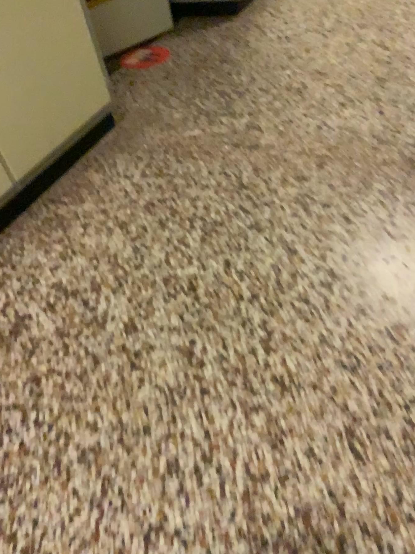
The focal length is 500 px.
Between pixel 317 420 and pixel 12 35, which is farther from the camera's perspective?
pixel 12 35

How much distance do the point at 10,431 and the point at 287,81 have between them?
2009mm

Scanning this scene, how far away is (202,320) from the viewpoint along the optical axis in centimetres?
149

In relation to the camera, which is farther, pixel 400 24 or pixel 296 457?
pixel 400 24

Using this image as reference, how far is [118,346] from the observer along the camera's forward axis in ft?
4.81

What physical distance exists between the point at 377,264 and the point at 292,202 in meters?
0.41

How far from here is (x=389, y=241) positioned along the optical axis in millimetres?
1597

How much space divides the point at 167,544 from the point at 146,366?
47 centimetres

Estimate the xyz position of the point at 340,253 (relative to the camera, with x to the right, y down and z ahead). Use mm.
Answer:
(426, -76, 1589)

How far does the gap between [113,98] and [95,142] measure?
437 millimetres

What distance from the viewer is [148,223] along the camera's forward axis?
1842mm

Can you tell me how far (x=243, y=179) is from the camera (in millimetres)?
1935

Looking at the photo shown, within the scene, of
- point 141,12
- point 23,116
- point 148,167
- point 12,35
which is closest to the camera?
point 12,35

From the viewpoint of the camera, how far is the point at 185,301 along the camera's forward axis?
155 centimetres

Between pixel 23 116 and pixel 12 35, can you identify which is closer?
pixel 12 35

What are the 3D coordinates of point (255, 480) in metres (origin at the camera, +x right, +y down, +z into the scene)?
(0.11, 0.46, 1.14)

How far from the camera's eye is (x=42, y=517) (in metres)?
1.16

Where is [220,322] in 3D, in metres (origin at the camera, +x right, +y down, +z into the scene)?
(0.04, 0.14, 1.47)

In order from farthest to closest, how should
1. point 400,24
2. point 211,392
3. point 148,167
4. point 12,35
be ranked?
point 400,24
point 148,167
point 12,35
point 211,392

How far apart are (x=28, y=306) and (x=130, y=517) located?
2.62 ft

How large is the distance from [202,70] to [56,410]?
6.71 feet

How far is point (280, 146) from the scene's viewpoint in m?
2.06

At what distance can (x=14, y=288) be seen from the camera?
5.61 feet
